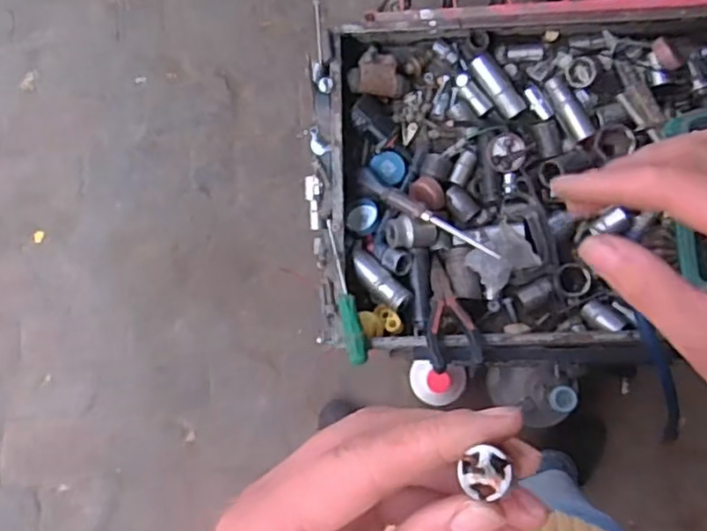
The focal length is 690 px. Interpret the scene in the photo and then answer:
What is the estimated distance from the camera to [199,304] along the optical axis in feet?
4.687

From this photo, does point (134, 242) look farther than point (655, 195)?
Yes

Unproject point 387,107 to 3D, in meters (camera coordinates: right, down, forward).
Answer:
(0.038, -0.175, 0.760)

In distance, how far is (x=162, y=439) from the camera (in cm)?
141.5

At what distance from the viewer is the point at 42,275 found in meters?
1.474

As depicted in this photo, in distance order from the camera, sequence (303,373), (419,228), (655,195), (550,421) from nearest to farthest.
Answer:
(655,195) → (419,228) → (550,421) → (303,373)

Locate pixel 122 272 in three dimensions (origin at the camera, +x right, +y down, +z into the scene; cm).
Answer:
(-48.6, 1.4, 144.2)

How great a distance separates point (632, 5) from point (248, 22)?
3.083 ft

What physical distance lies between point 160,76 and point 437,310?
41.32 inches

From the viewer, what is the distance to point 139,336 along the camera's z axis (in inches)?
56.59

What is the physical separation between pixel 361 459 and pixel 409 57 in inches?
24.72

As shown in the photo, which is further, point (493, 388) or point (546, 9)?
point (493, 388)

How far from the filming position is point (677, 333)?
264 mm

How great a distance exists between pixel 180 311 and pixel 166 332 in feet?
0.175

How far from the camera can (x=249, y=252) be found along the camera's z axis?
1402mm

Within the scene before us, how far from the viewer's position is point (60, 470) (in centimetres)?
141.0

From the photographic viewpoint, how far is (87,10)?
1.519m

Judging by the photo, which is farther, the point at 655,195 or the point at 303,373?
the point at 303,373

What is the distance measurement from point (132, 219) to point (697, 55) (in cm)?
110.2

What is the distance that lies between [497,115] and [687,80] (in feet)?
0.651

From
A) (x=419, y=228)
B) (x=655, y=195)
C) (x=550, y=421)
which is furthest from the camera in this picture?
(x=550, y=421)

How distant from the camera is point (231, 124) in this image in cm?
145.4

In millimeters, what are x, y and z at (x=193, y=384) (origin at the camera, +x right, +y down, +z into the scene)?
(-334, 248, 1427)
